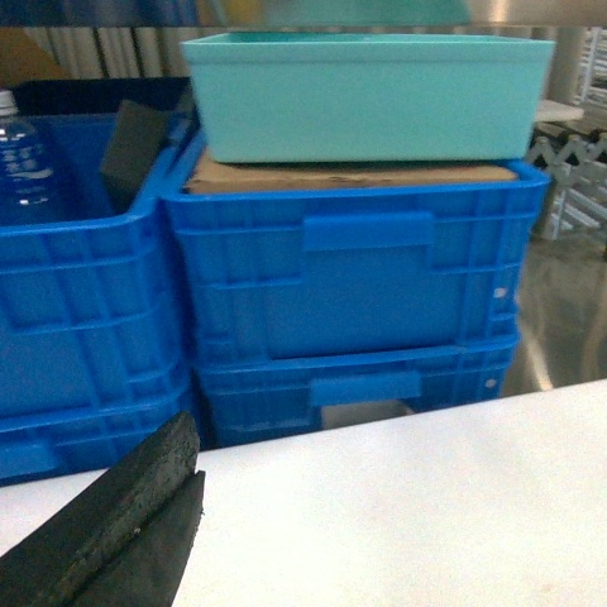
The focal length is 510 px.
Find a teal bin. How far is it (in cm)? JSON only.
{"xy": [282, 98], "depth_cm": 43.8}
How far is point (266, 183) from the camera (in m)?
0.420
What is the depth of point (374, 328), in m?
0.474
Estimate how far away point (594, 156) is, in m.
1.448
